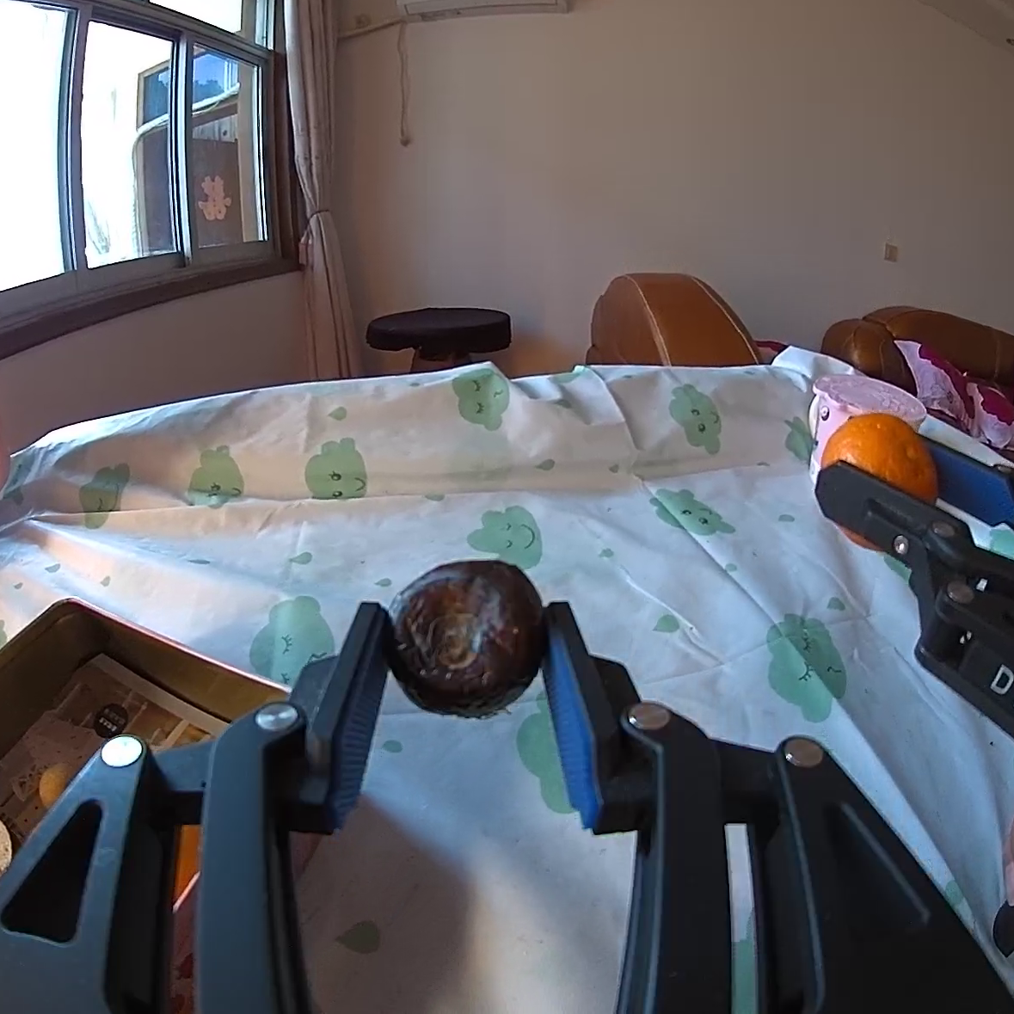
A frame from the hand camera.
Query: What is the camera-frame offset (left/right, up/down, forward/back) of the round dark-brown fruit at (470, 623) relative to the large orange at (881, 445)?
Result: 126 mm to the left, 41 mm down, 14 mm back
Query: Is the round dark-brown fruit at (470, 623) too wide to be grasped by fingers that can open only to 50 mm? True or false?
Result: False
